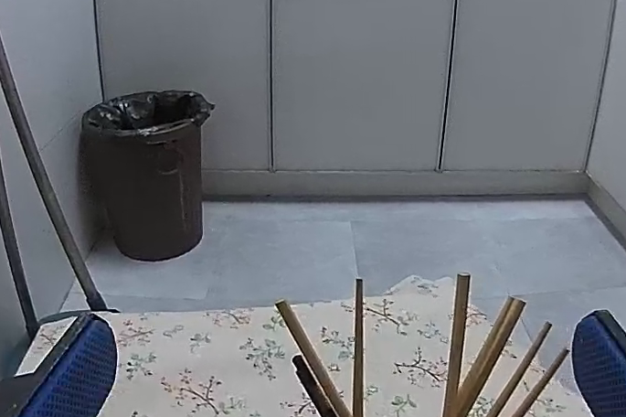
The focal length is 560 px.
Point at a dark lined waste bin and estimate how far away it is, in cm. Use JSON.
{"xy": [142, 141], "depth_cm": 99.7}
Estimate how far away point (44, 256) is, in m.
0.902
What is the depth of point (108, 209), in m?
1.105
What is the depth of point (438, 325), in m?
0.590
